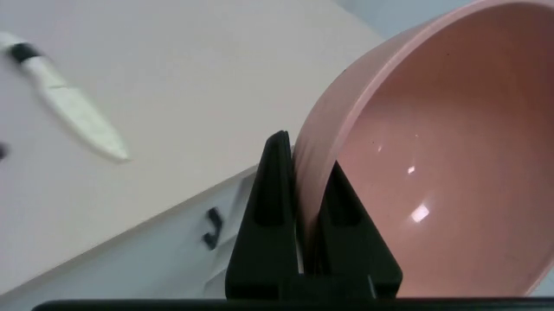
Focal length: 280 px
### Which of point (177,83) or point (536,256) is the shorter distance from the camera?
point (536,256)

### Which of point (71,247) or point (426,130) is the shorter distance from the camera?
point (426,130)

### Which of point (51,48) or point (43,213) is the shorter distance from the camera?
point (43,213)

